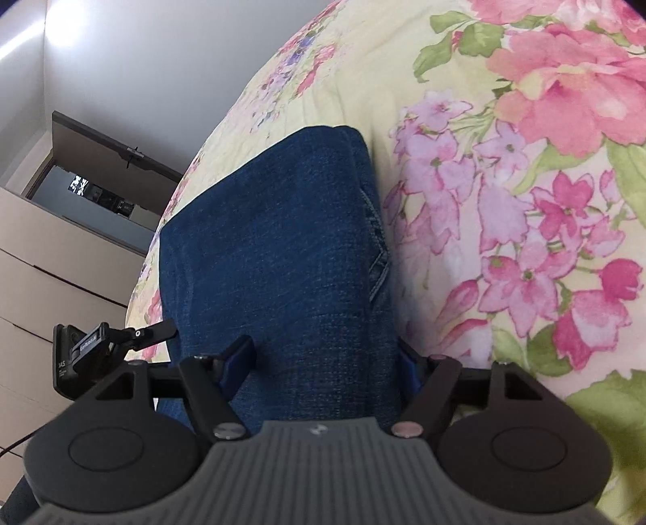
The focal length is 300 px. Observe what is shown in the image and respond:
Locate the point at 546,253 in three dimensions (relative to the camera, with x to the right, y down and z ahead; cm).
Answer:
(8.6, -0.7, 9.1)

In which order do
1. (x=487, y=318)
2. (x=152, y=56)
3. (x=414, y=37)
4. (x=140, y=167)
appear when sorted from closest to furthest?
(x=487, y=318), (x=414, y=37), (x=152, y=56), (x=140, y=167)

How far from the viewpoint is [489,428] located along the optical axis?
0.052 metres

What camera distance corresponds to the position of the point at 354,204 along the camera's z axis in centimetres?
13.0

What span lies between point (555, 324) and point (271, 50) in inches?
81.78

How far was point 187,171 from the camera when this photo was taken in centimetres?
108.2

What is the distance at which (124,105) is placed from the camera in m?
1.828

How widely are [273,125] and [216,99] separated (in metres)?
1.914

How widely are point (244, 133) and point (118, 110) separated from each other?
90.89 inches

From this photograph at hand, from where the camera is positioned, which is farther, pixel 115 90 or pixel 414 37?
pixel 115 90

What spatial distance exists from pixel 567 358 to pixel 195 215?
0.232 meters

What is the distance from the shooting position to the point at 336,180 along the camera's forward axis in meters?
0.137

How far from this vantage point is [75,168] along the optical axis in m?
2.111

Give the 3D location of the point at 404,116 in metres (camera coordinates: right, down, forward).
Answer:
(0.057, -0.105, 0.180)

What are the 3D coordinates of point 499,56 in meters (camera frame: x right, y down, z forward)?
(0.115, -0.137, 0.131)

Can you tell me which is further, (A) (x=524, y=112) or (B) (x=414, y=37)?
(B) (x=414, y=37)

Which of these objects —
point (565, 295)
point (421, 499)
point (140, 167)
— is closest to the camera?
point (421, 499)

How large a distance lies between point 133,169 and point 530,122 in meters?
2.857

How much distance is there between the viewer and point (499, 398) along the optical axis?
0.203 feet

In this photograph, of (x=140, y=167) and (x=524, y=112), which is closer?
(x=524, y=112)

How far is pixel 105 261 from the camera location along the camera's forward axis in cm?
176.5

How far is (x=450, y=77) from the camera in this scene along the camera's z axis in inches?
6.26

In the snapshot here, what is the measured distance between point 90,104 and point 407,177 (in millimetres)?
2938
